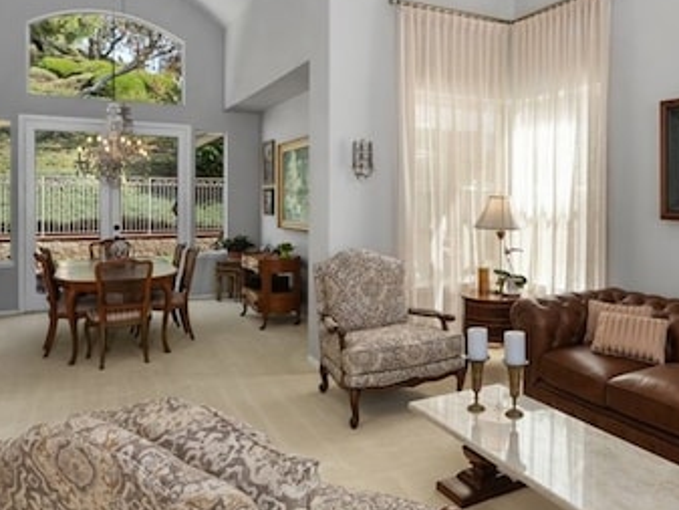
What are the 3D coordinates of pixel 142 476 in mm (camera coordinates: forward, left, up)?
(1244, 345, -400)

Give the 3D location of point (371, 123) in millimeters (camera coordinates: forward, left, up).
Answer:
(5052, -284, 1103)

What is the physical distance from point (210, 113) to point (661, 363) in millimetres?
7235

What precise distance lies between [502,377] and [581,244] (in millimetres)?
1213

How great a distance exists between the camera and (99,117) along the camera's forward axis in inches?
338

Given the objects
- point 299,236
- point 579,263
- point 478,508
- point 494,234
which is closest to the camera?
point 478,508

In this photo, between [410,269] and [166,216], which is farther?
[166,216]

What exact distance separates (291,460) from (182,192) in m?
8.05

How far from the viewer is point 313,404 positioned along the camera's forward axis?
444 cm

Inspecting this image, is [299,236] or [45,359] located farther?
[299,236]

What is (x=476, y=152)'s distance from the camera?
5.32m

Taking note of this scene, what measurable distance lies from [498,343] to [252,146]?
17.9ft

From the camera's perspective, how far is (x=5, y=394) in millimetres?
5048

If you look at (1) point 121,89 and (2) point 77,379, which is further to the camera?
(1) point 121,89

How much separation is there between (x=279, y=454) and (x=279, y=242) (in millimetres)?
7184

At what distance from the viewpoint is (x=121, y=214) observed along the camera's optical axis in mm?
8784

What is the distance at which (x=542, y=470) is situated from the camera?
229 cm

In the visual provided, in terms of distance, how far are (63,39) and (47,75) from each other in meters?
0.52

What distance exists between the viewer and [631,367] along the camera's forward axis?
3281 millimetres

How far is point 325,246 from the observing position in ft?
16.7

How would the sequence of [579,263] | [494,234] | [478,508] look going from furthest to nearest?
[494,234], [579,263], [478,508]

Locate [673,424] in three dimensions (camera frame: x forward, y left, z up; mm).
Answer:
(2750, -1616, -828)

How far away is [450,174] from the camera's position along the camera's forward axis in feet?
17.2
